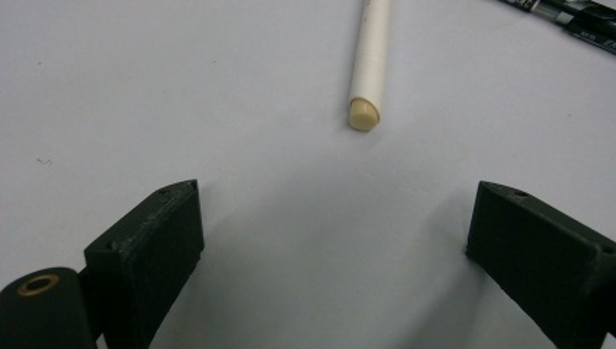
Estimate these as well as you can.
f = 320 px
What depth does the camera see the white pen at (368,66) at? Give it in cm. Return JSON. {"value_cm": 13}
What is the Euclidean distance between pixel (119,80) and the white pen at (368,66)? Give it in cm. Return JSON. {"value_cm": 11}
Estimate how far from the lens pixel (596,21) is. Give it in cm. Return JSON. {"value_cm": 14}
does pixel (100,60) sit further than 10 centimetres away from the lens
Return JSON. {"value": true}
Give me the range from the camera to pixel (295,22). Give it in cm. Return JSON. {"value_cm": 15}
